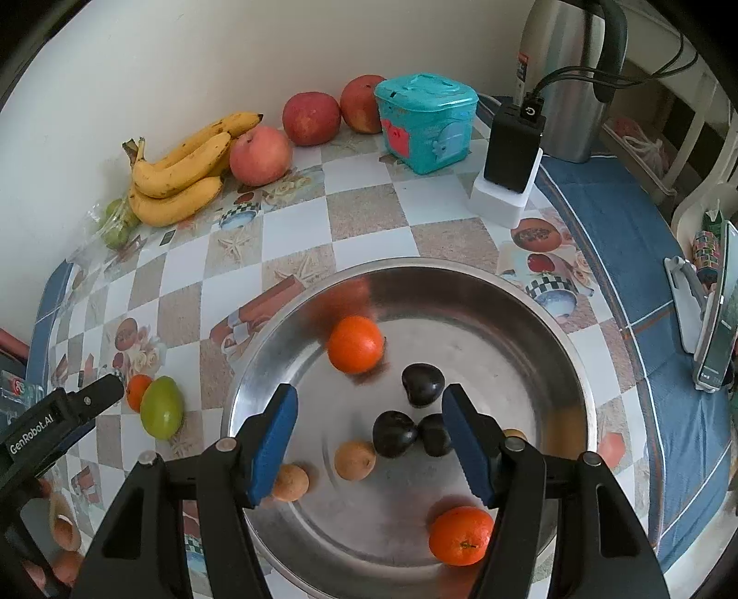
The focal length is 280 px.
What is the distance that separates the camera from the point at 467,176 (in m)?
0.249

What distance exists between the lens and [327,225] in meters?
0.243

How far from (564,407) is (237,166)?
0.361 metres

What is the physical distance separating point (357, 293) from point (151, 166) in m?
0.344

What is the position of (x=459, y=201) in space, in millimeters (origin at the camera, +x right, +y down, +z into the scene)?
(84, -107, 237)

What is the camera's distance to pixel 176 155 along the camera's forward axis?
0.261 m

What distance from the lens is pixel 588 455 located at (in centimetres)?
6.1

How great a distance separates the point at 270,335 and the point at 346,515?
0.428 feet

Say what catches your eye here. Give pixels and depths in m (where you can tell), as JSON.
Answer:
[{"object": "steel bowl", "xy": [544, 332], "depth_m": 0.152}, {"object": "phone stand", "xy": [701, 318]}, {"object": "teal box", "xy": [427, 122], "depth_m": 0.197}, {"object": "steel kettle", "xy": [567, 115], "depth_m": 0.205}, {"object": "mango", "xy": [160, 413], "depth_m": 0.168}]

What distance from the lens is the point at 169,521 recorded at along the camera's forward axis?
47 mm

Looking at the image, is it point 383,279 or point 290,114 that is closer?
point 383,279

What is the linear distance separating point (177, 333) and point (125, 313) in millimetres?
119

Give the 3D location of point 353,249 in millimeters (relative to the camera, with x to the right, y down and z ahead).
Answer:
(-12, -56, 228)

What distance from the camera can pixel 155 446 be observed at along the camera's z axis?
0.613ft

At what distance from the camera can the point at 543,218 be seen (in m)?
0.218

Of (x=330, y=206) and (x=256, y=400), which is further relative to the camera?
(x=330, y=206)

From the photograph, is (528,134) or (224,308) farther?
(224,308)

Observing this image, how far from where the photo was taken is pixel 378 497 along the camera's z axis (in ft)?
0.513
